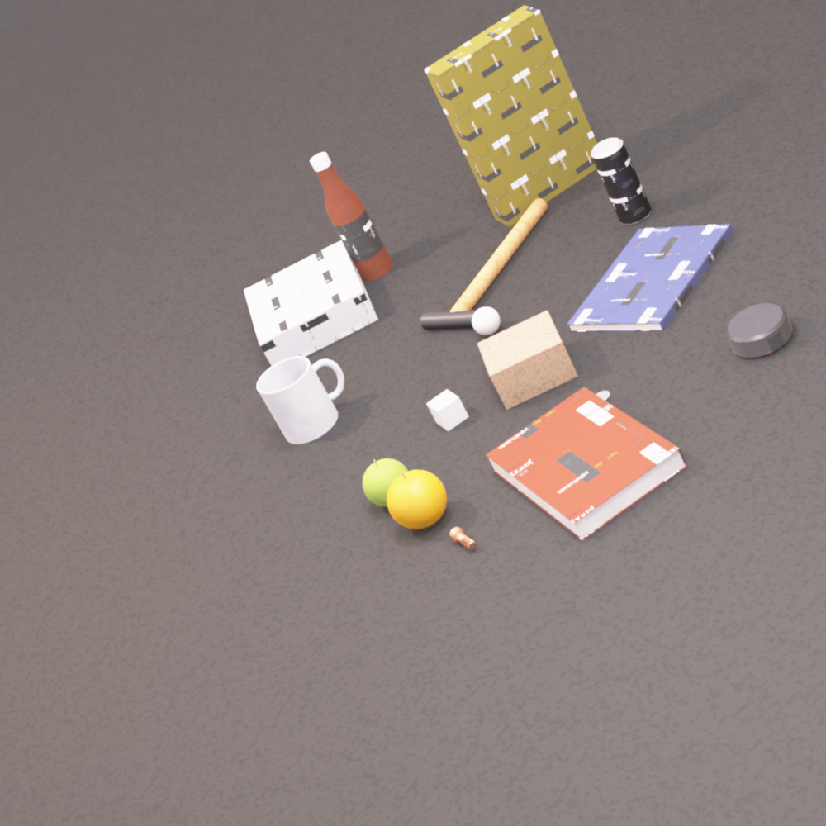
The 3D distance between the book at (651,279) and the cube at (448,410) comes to 0.4 metres.
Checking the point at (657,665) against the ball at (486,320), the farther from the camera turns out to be the ball at (486,320).
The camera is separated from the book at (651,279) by 2.8 metres.
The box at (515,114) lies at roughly 3.1 metres from the camera.
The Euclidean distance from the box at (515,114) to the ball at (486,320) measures 0.4 metres.
